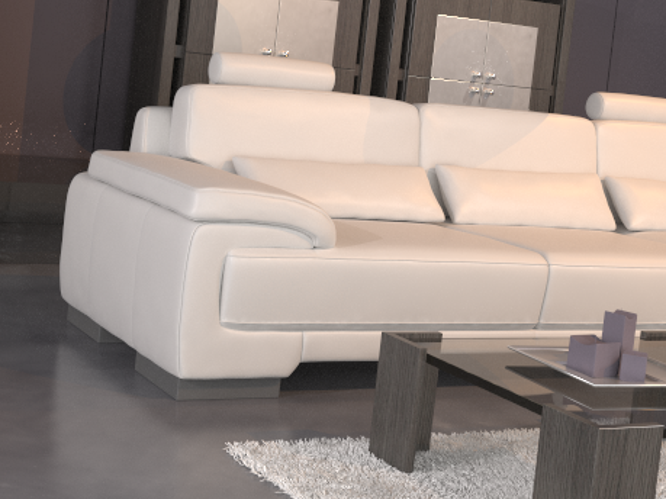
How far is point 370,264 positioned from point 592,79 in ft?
14.0

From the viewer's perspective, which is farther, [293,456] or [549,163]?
[549,163]

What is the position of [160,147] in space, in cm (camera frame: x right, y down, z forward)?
(-52, -31, 383)

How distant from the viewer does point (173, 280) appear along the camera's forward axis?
3.12 metres

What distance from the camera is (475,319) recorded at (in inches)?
139

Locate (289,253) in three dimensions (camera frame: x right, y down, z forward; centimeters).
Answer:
(-11, 1, 320)

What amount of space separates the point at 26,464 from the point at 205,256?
2.37ft

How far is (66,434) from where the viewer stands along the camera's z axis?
2.80m

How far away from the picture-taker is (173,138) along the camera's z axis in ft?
12.5

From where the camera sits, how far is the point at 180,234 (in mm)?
3111

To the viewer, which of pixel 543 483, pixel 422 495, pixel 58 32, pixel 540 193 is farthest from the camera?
pixel 58 32

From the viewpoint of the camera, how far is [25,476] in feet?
8.24

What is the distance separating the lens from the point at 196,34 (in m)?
5.54

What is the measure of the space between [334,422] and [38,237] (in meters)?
1.98

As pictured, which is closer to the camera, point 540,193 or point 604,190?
point 540,193

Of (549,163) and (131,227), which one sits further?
(549,163)

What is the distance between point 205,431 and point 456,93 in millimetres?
3636

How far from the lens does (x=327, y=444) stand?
2.92 meters

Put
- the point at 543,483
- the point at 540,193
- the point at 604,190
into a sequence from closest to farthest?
the point at 543,483, the point at 540,193, the point at 604,190

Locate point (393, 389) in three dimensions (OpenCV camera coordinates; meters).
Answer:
(0.13, 0.30, 2.82)

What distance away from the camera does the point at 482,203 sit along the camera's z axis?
4103 mm

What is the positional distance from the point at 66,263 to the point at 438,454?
4.61 feet

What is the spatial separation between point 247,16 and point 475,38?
49.1 inches
